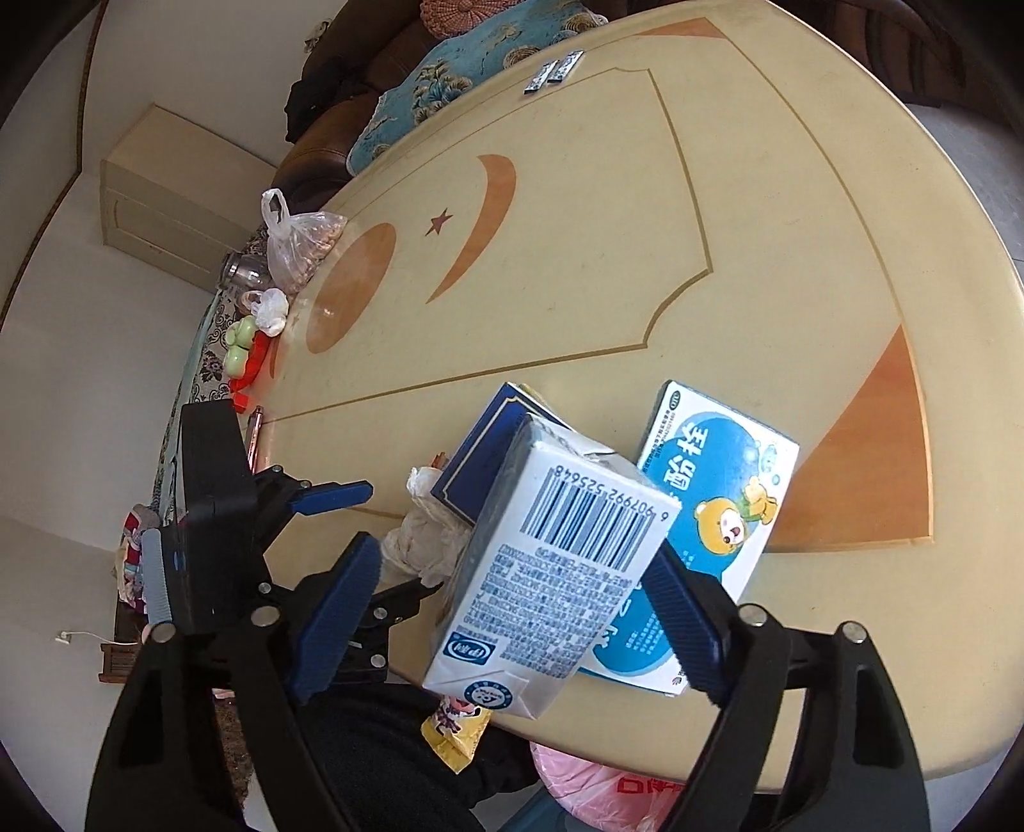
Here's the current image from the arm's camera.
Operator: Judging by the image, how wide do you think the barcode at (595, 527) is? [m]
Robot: 0.016 m
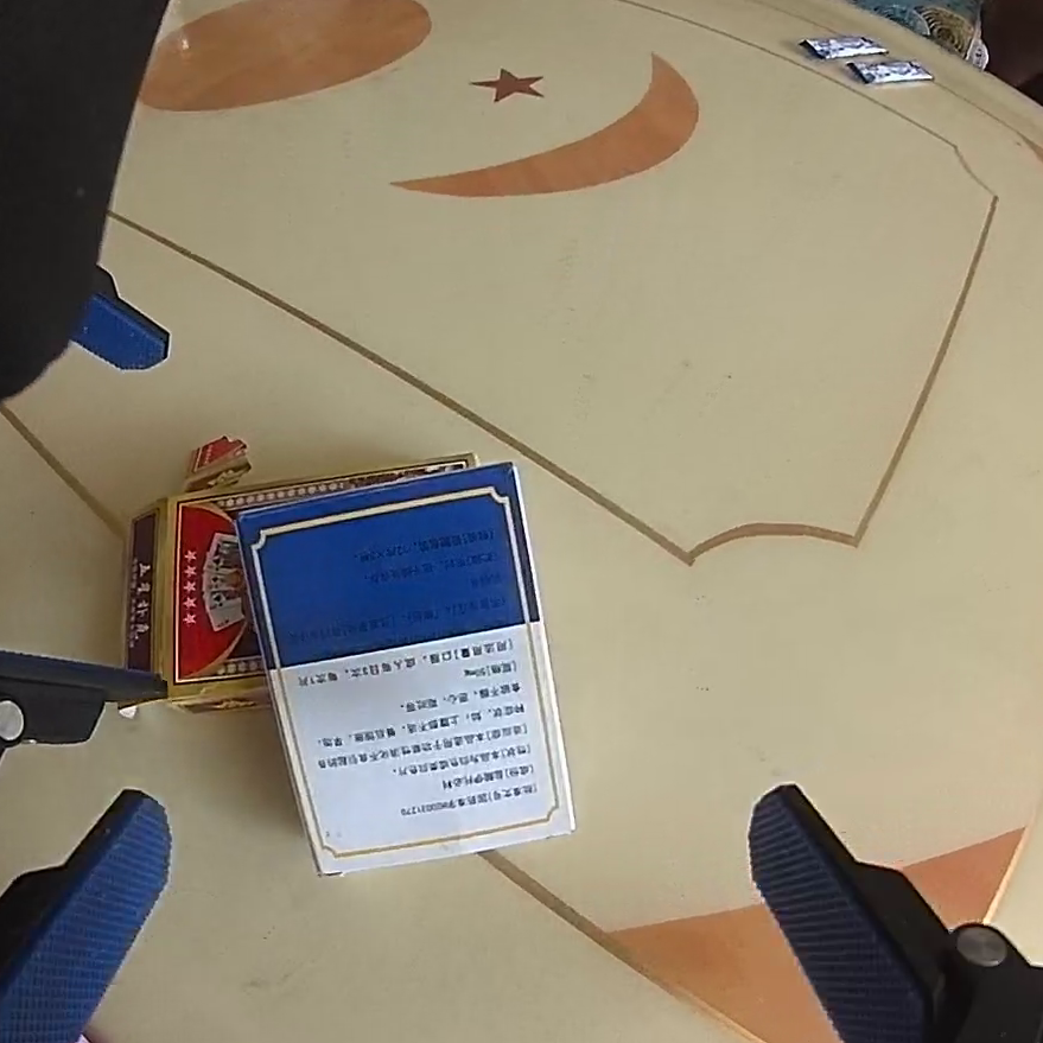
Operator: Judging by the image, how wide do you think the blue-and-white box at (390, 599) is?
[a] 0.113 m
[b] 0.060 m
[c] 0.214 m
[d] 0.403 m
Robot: b
